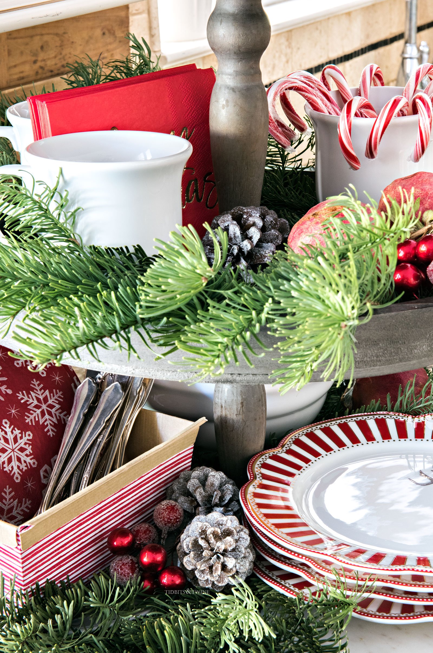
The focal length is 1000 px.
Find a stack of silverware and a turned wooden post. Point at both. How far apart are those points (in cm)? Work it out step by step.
Stack of silverware: at (95, 433), depth: about 73.1 cm
Turned wooden post: at (238, 426), depth: about 75.2 cm
Offset in the image plane: about 10.5 cm
Depth offset = 75.2 - 73.1 = 2.1 cm
Straight-line distance = sqrt(offset in the image plane^2 + depth offset^2) = sqrt(10.5^2 + 2.1^2) = 10.7 cm
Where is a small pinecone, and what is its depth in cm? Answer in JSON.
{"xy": [249, 236], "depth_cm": 62.7}
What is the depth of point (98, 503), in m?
0.679
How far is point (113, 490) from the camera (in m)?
0.687
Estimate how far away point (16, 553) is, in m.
0.640
